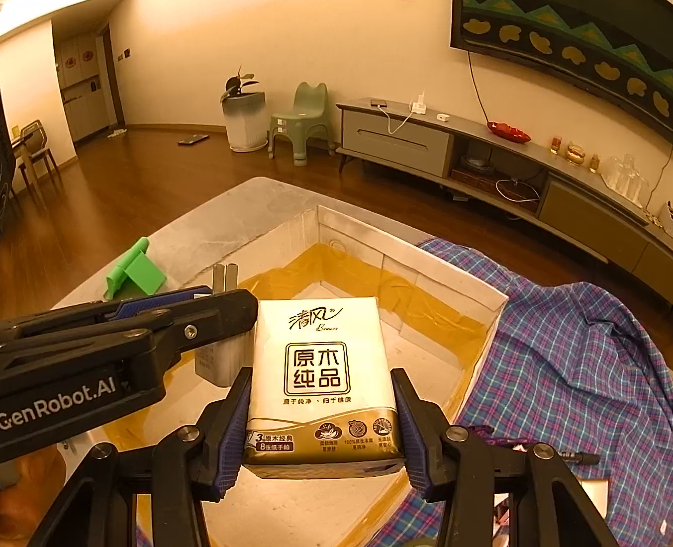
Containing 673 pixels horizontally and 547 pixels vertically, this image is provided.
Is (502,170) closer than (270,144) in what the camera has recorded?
Yes

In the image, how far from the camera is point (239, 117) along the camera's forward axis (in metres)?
1.959

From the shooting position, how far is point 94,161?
8.600 feet

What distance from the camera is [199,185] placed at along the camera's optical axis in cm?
178.7

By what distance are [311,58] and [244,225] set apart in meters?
1.815

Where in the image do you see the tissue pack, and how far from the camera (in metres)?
(321, 381), 0.101 metres

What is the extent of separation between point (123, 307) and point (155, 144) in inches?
134.58

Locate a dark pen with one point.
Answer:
(576, 455)

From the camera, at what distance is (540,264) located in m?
1.215

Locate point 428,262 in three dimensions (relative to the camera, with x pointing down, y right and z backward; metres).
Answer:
(-0.011, 0.085, -0.275)

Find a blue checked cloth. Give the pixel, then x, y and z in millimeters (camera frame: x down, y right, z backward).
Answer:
(571, 356), at (105, 324, -317)

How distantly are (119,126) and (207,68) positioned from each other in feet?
9.128

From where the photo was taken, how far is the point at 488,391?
11.63 inches

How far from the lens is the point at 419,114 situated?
1385mm

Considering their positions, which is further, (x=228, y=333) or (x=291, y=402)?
(x=228, y=333)

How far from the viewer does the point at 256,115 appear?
201.6 cm

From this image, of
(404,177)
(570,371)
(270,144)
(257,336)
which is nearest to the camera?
(257,336)

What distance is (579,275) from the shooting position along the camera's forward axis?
1.163m

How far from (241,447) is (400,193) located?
1700 mm

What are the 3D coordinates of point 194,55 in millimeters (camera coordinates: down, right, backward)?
(-2199, -1355, -2214)
